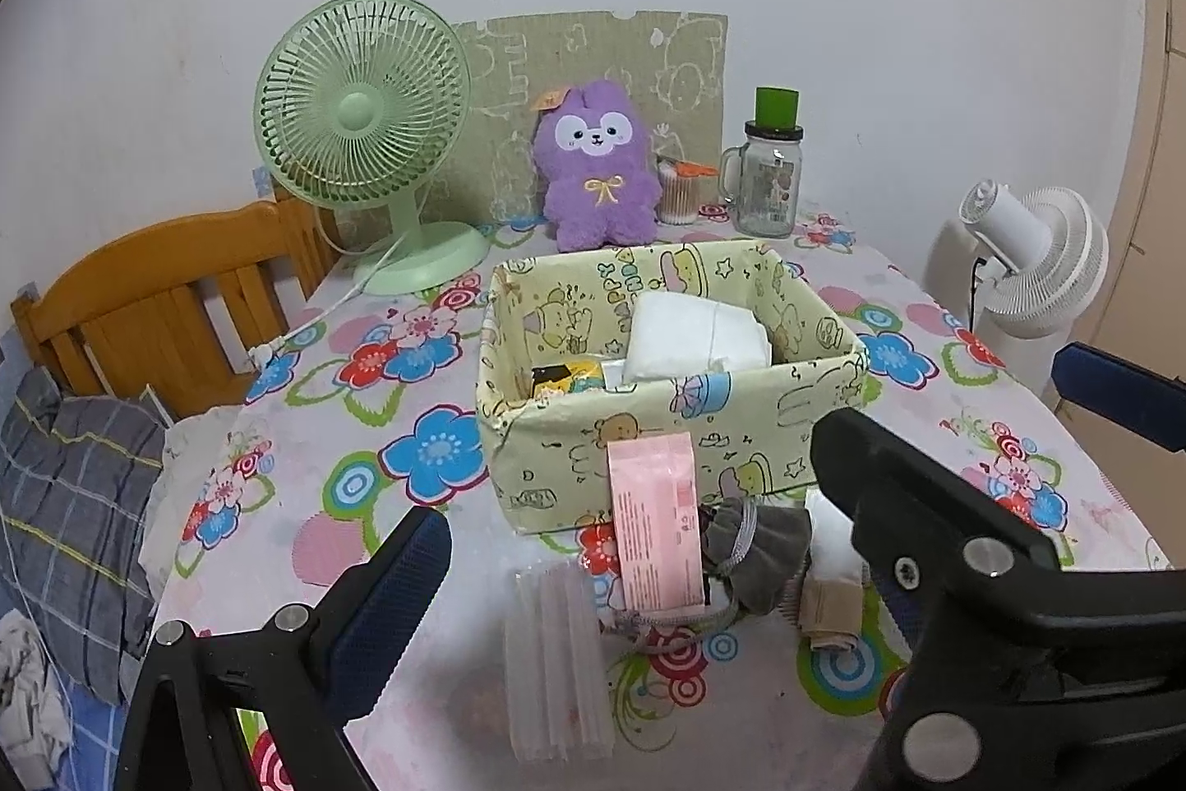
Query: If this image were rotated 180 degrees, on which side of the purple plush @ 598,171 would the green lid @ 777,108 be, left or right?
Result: left
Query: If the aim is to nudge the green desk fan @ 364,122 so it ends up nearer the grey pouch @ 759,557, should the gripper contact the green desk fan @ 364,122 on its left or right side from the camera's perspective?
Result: left
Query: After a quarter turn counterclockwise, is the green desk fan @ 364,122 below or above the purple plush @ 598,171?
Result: below
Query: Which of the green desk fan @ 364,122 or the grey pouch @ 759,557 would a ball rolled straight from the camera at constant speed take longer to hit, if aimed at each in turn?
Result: the green desk fan
